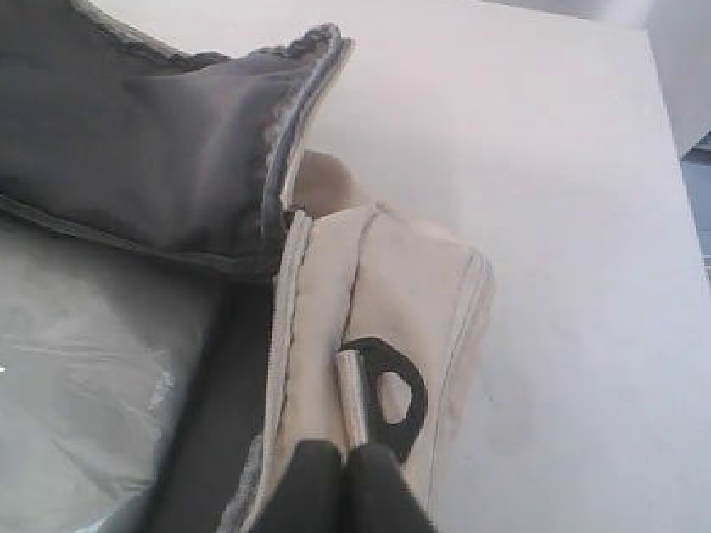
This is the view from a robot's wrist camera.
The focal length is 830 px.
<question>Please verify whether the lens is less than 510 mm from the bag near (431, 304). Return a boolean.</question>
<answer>true</answer>
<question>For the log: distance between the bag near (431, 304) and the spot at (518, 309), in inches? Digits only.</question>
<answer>8.2</answer>
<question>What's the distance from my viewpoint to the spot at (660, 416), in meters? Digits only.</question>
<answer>0.487</answer>
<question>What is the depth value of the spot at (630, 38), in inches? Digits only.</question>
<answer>28.2</answer>
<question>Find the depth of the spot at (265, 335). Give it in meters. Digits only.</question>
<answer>0.374</answer>
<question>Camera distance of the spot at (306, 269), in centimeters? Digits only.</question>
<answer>31.3</answer>
